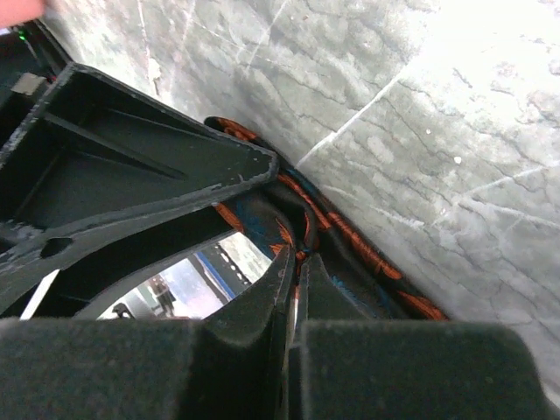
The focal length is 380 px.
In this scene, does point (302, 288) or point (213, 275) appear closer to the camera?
point (302, 288)

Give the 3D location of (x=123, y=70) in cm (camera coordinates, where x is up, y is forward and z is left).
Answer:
(9.9, 27.8, 11.0)

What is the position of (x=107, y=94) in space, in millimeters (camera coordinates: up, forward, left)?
(43, 148, 64)

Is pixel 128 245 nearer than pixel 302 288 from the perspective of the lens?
No

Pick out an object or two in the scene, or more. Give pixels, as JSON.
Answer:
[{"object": "tie", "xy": [358, 249]}]

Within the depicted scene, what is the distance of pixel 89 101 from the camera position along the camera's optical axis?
15.1 centimetres

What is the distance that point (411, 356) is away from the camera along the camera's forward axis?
0.100ft

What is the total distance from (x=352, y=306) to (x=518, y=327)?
0.057 meters

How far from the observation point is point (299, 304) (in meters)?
0.090

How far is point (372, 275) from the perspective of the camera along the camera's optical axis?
0.463 feet

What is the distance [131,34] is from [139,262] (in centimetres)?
14.0

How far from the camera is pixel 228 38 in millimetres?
147

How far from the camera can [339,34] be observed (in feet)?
0.335

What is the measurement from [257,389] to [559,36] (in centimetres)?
7.7

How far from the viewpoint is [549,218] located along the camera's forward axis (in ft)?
0.261

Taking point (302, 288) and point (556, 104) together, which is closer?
point (556, 104)

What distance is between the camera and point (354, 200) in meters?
0.135

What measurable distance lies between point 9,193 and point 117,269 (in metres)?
0.054
